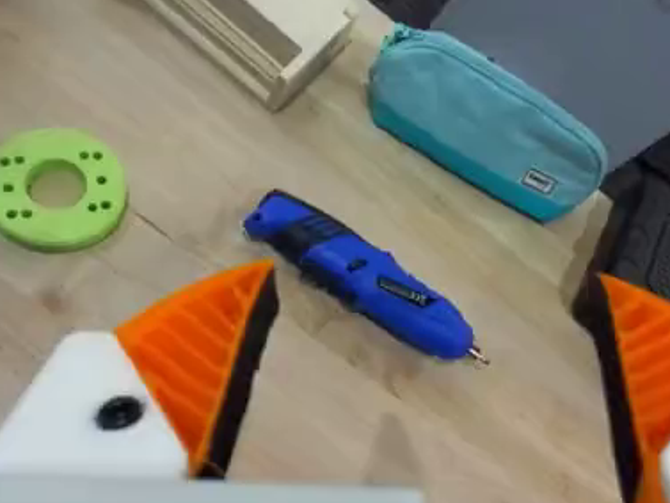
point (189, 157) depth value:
0.533 m
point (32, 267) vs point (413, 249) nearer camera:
Point (32, 267)
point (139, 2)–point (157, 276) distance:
0.240 m
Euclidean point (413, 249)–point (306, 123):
0.146 m
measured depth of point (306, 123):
0.578 m
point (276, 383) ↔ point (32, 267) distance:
0.186 m
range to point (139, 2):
0.564 m
